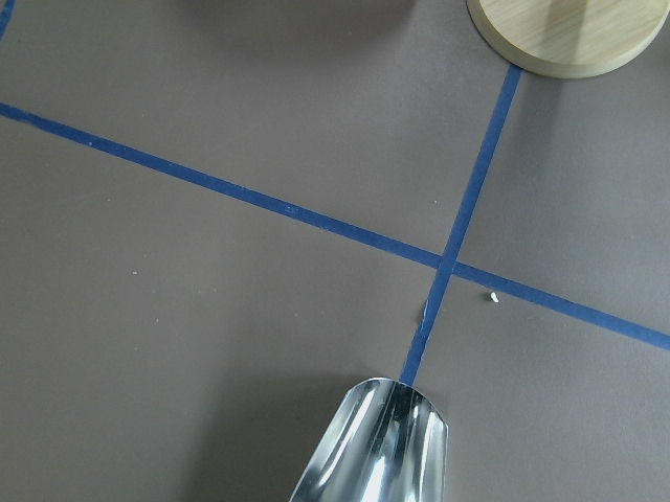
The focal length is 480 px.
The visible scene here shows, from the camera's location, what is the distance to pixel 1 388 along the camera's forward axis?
359 millimetres

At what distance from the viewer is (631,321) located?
336mm

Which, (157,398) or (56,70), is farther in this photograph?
(56,70)

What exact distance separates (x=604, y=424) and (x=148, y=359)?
1.064 ft

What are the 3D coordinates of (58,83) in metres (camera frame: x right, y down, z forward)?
(-0.221, -0.132, 0.383)

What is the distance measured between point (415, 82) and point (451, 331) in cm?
18.7

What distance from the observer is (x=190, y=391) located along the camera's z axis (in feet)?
1.148

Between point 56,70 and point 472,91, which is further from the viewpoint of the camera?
point 56,70

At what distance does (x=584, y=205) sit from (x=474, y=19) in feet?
0.527

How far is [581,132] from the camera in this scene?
352mm

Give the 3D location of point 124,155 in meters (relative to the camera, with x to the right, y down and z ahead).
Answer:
(-0.164, -0.073, 0.373)

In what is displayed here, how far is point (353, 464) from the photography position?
1.030ft

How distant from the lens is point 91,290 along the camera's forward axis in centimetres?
36.3

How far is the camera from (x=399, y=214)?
35.4 cm

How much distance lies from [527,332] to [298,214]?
0.183m

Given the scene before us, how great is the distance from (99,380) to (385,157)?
26.7 cm

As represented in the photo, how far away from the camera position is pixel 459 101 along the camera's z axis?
36.1 centimetres

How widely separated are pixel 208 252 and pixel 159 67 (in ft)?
0.501

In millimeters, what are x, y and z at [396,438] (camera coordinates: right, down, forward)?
(40, 126, 321)

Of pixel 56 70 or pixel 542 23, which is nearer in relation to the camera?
pixel 542 23

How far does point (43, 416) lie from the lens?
355 millimetres
